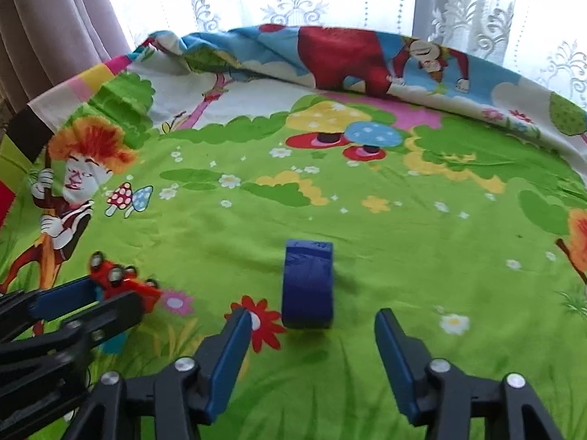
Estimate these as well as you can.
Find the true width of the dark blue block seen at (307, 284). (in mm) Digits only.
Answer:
28
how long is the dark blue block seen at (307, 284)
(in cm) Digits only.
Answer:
5.1
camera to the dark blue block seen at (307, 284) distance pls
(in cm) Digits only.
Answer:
14.5
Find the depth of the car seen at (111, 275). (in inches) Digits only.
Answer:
4.8
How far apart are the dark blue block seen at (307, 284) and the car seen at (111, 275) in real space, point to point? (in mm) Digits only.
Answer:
114
